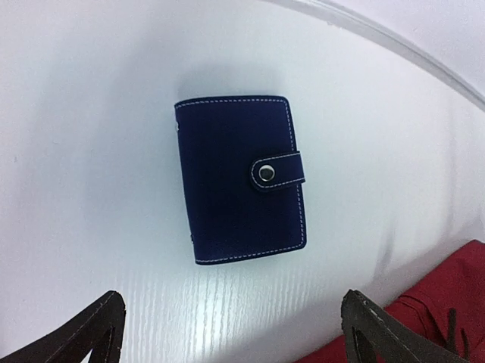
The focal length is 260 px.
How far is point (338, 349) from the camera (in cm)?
16.1
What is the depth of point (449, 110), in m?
0.24
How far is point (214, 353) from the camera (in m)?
0.17
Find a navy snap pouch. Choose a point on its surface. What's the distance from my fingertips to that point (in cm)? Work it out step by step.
Where the fingertips would meet: at (236, 306), depth ≈ 9.4 cm
Navy snap pouch: at (243, 177), depth ≈ 16.4 cm
Ahead = object depth − fingertip depth = 16.4 − 9.4 = 7.0 cm
Right of the fingertips ≈ 0.5 cm
Down from the fingertips ≈ -5.1 cm
Straight-line distance = √(ahead² + right² + down²) = √(7.0² + 0.5² + (-5.1)²) = 8.7 cm
